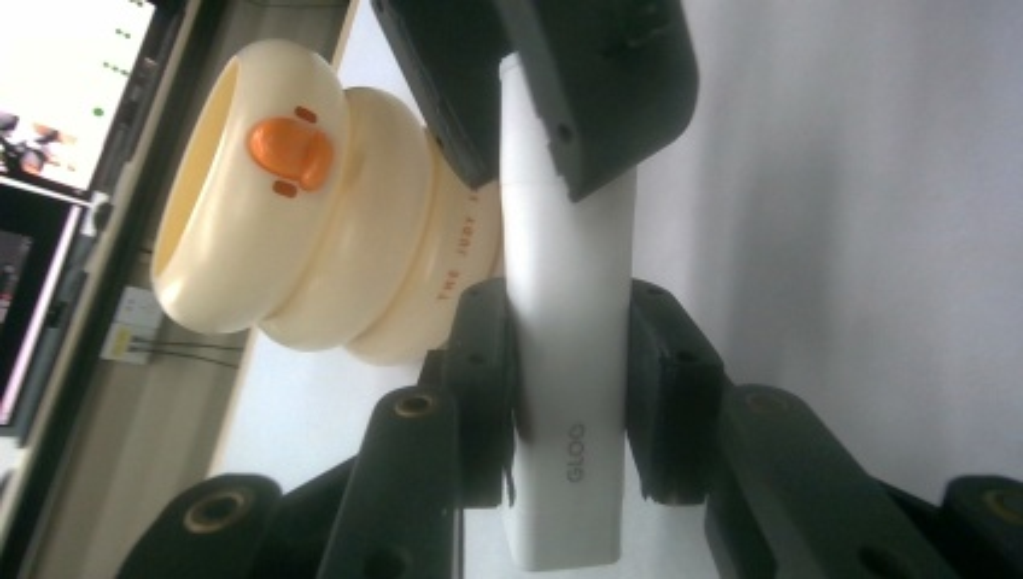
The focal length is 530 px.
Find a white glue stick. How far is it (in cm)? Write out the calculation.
Pixel: (565, 237)
Opposite edges: (515, 313), (626, 313)
Size in the image = 626 − 515 = 111 px
Physical size ≈ 1.9 cm
Distance = focal length × physical size ÷ size in the image = 530 × 1.9 ÷ 111 = 9.1 cm
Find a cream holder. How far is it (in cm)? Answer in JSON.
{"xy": [329, 237], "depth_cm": 16.1}
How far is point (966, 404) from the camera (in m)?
0.093
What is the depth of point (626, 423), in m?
0.094
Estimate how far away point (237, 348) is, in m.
1.360
